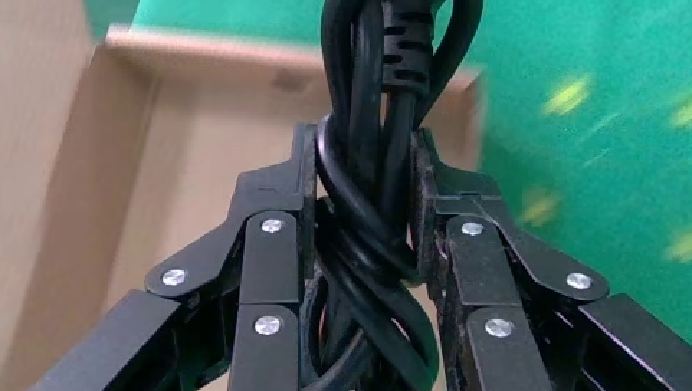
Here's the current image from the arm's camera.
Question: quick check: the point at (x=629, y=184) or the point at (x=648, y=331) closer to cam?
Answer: The point at (x=648, y=331)

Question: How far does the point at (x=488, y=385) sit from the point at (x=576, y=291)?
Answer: ~0.029m

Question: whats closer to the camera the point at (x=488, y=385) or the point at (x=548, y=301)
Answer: The point at (x=488, y=385)

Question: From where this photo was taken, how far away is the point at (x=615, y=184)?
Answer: ~0.246m

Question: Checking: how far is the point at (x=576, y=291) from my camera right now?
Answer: ~0.105m

